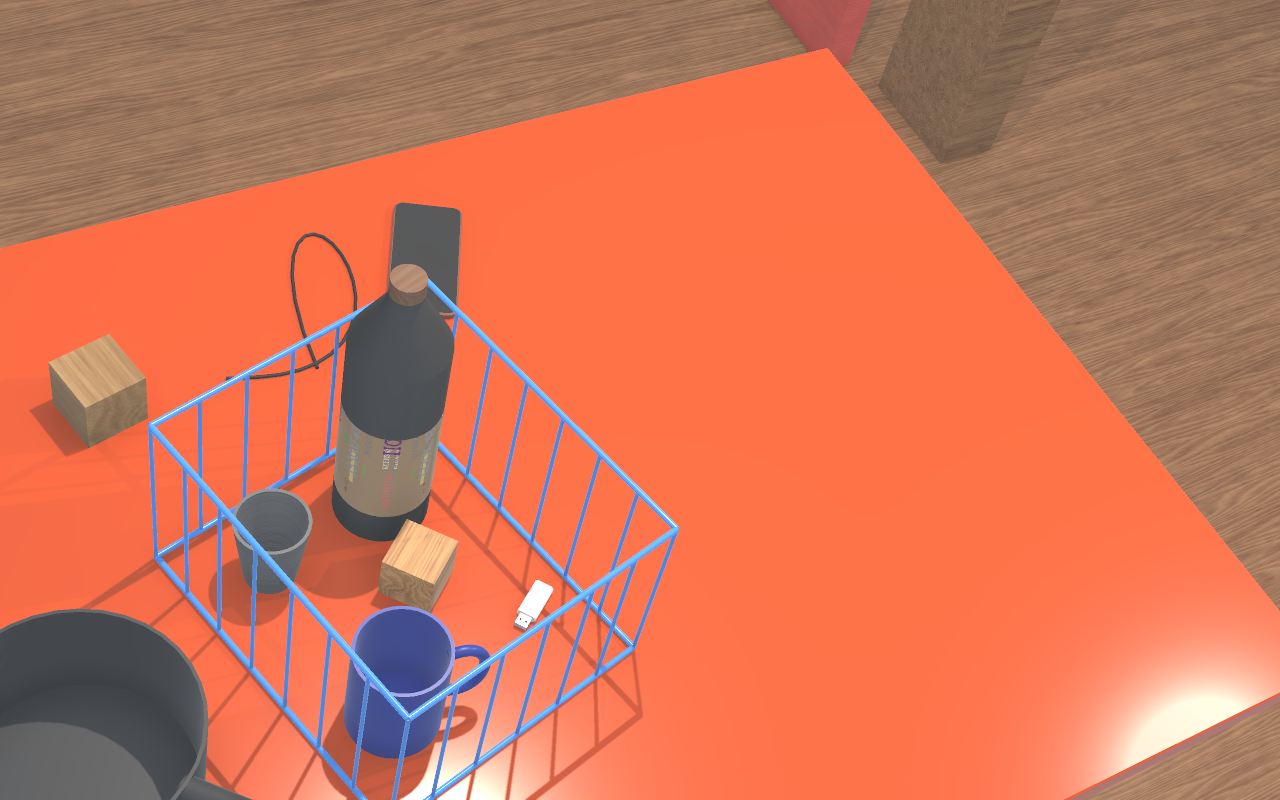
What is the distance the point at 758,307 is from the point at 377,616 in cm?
60.9

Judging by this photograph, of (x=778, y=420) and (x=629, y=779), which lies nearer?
(x=629, y=779)

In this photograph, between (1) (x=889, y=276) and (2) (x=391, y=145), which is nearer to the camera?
(1) (x=889, y=276)

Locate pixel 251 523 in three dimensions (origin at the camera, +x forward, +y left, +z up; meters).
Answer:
(1.539, 0.336, -0.107)

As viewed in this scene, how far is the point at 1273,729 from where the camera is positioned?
2663mm

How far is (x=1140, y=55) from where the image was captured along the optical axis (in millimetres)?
3607

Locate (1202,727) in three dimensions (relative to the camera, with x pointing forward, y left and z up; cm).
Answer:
(165.1, -52.2, -30.4)

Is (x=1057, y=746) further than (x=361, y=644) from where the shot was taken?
Yes

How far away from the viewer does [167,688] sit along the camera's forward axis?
4.709 feet

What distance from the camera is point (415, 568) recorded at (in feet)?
5.047

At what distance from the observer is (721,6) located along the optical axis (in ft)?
11.327

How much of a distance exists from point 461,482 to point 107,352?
13.39 inches

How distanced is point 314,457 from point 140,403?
16.3 cm

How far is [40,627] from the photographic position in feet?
4.540

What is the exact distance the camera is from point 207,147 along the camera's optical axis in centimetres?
297.5

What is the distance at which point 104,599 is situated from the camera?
1.521 m

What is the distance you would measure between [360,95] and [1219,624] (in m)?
1.898
